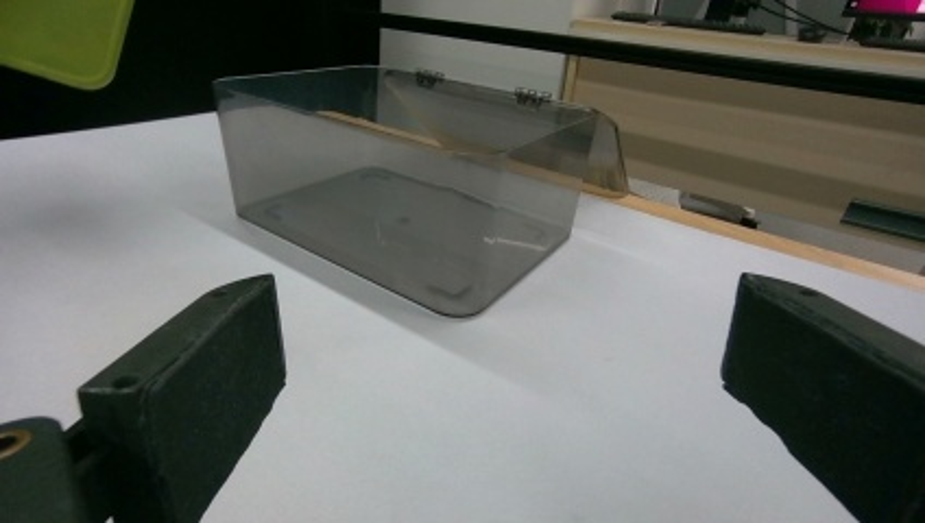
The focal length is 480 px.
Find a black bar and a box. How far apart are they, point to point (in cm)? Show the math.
Black bar: pixel (790, 75), depth ≈ 90.8 cm
Box: pixel (413, 171), depth ≈ 24.4 cm
Offset across the image ≈ 73.5 cm
Depth offset = 90.8 - 24.4 = 66.4 cm
Straight-line distance = √(offset across the image² + depth offset²) = √(73.5² + 66.4²) = 99.1 cm
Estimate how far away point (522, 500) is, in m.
0.18
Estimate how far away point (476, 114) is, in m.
0.40
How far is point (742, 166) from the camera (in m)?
1.30
